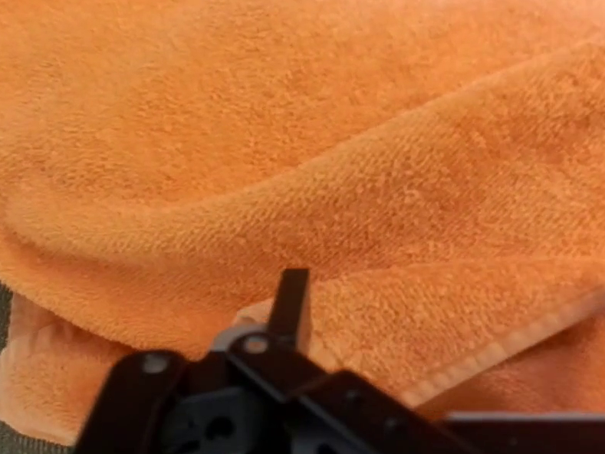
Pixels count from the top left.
Q: the camera and the spot at pixel [473, 344] more than 300 mm apart? Return a boolean.
A: false
Q: the camera and the folded hem at [508, 346] more than 80 mm apart? Return a boolean.
A: true
Q: the camera and the spot at pixel [414, 170] more than 100 mm apart? Return a boolean.
A: true
Q: the camera and the spot at pixel [459, 403] more than 70 mm apart? Return a boolean.
A: true
Q: the camera and the spot at pixel [267, 260] more than 300 mm apart? Return a boolean.
A: false
Q: the camera and the spot at pixel [441, 274] more than 100 mm apart? Return a boolean.
A: true
Q: What's the z-distance of the spot at pixel [496, 90] from the camera?
A: The depth is 177 mm.
Q: Determine whether the spot at pixel [350, 58] is positioned at a distance of less than 92 mm from the camera. Return a boolean.
A: false
